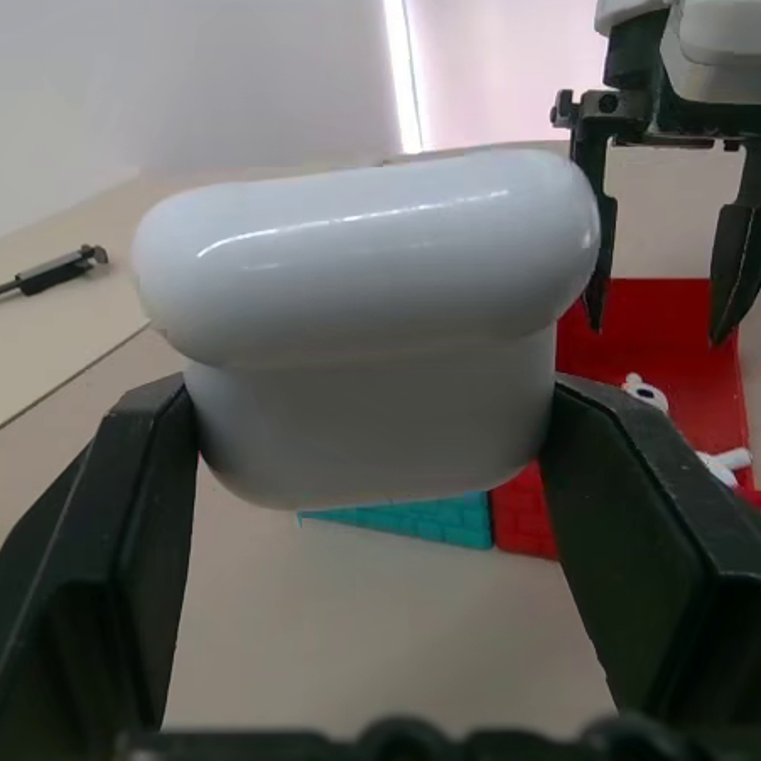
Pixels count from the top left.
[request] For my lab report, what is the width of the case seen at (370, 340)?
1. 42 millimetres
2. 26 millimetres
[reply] 1
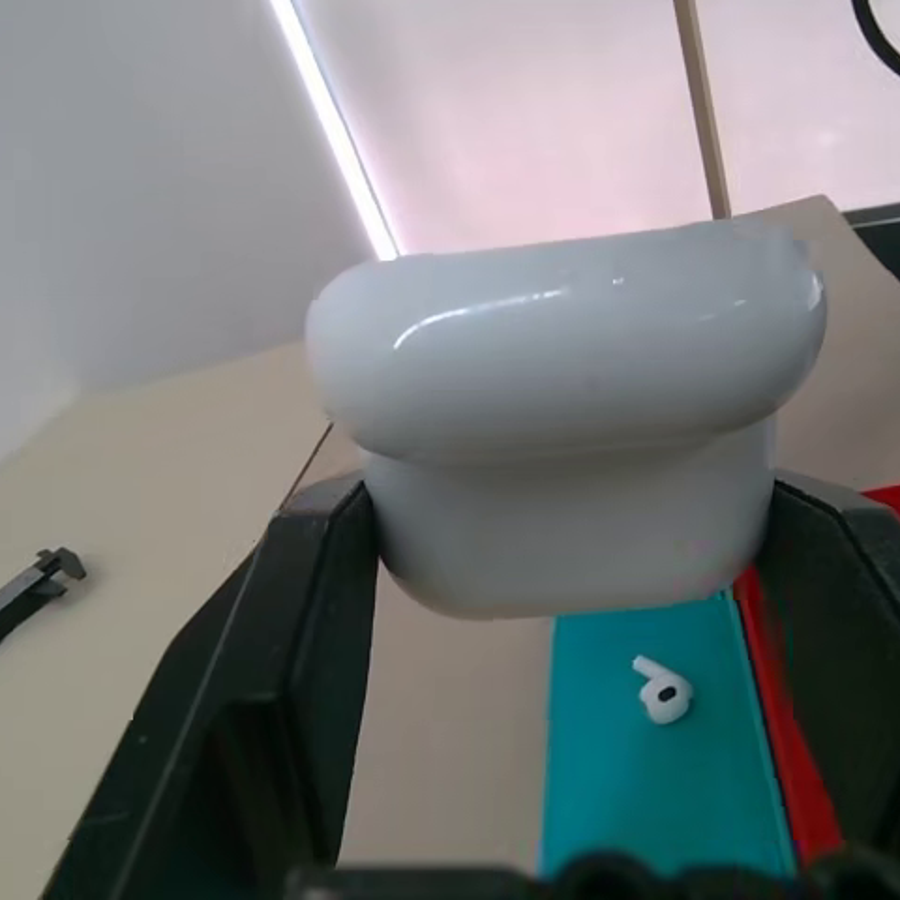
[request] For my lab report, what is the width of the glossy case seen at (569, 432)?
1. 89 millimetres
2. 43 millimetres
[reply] 2
